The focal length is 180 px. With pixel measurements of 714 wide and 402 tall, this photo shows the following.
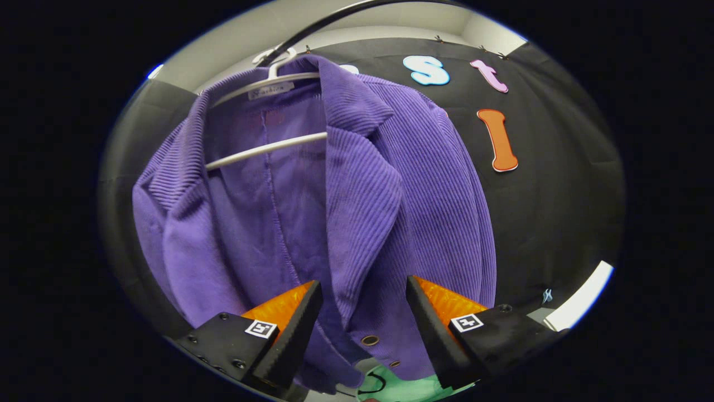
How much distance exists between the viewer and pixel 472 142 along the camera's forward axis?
569 mm

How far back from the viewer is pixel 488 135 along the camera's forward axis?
0.552m

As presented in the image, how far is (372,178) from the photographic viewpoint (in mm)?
133

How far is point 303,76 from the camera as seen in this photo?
15.0cm

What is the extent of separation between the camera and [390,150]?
15.3 centimetres

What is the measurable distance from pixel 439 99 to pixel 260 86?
2.326 ft

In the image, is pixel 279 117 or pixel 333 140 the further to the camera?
pixel 279 117

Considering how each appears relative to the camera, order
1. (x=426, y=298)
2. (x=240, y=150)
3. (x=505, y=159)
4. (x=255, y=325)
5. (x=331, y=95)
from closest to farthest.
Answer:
(x=255, y=325)
(x=426, y=298)
(x=331, y=95)
(x=240, y=150)
(x=505, y=159)

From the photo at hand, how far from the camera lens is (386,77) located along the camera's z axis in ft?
1.909

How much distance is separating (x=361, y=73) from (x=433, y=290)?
0.884 metres

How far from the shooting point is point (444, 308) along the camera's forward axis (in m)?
0.084

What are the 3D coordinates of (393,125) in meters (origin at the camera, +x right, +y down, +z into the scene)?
(0.033, -0.085, 0.150)

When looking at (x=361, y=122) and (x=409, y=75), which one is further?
(x=409, y=75)

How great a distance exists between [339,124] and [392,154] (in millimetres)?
55

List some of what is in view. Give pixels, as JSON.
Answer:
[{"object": "green laundry hamper", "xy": [390, 385]}]

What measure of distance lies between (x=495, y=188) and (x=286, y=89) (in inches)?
30.53

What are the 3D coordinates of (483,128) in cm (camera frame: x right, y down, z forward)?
(52.9, -36.7, 55.1)

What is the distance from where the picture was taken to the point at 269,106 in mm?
162
